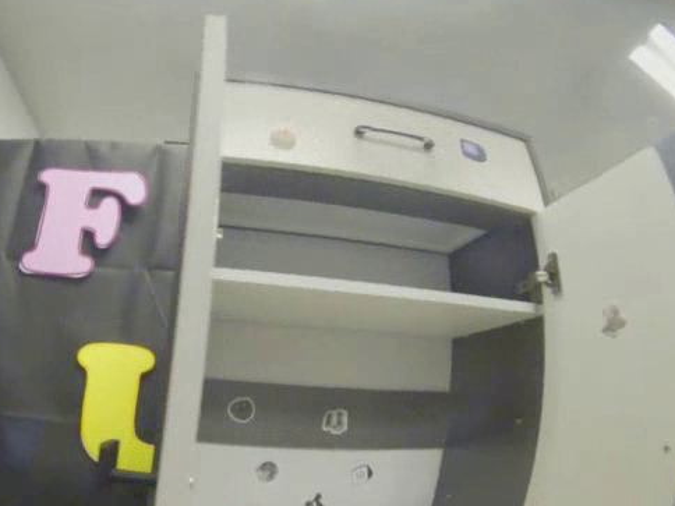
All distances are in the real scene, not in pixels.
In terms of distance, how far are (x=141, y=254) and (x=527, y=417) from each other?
0.521 m

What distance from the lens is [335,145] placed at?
0.325 metres

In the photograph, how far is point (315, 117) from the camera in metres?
0.333

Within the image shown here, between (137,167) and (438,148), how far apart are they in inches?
17.74

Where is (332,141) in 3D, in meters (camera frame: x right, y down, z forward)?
(0.001, -0.093, 0.326)

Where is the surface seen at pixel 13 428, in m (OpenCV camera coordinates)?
(-0.418, 0.269, 0.434)

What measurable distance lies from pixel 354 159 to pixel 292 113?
62 millimetres

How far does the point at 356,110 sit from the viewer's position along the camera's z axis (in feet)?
1.146

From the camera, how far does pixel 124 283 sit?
1.791 ft

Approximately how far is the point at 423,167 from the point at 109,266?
435 mm

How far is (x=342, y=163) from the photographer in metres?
0.319

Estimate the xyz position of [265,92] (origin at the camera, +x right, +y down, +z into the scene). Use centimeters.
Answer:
(-4.6, -14.4, 33.2)

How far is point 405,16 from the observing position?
3.263ft

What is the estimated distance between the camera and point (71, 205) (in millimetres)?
546

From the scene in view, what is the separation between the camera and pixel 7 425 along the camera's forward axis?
1.417 ft

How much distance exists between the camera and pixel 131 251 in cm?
55.9
